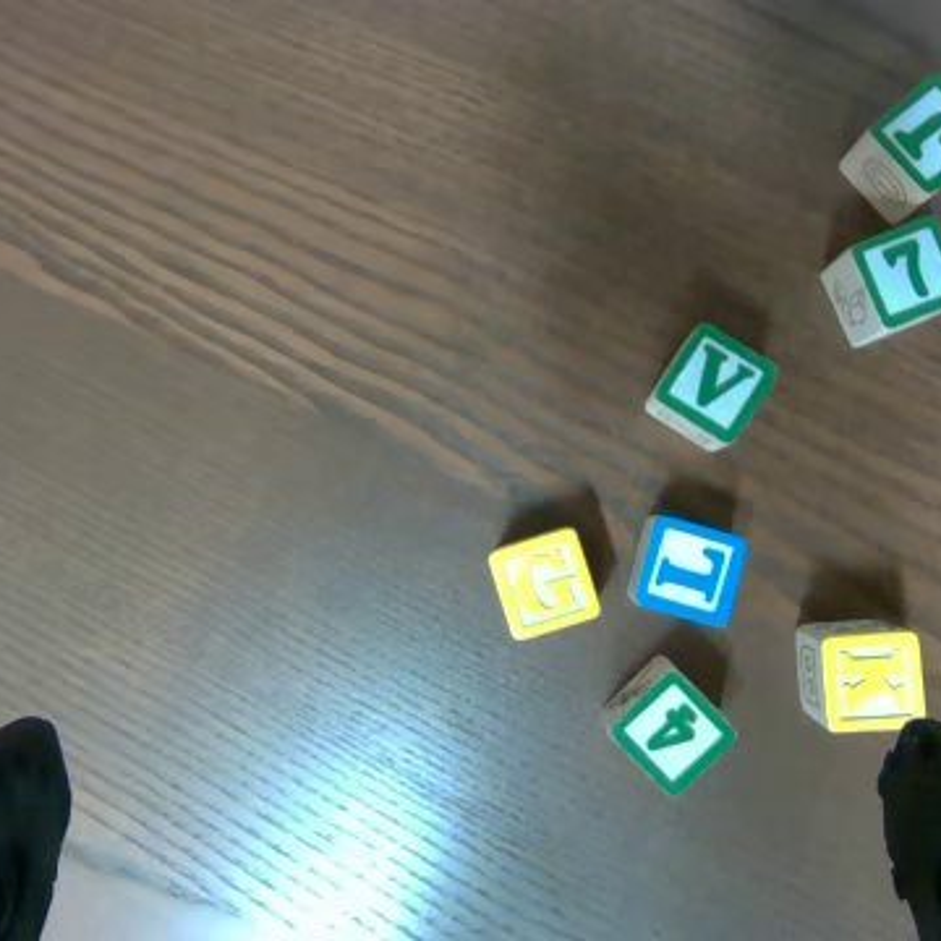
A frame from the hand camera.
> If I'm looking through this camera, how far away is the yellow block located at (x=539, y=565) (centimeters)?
27.6 cm
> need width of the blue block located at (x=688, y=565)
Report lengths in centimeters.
3.2 cm
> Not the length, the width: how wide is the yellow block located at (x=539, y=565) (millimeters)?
30 mm
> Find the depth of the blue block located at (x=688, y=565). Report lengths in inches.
10.7 in
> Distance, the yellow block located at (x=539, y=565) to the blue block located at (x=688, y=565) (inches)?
1.9 in
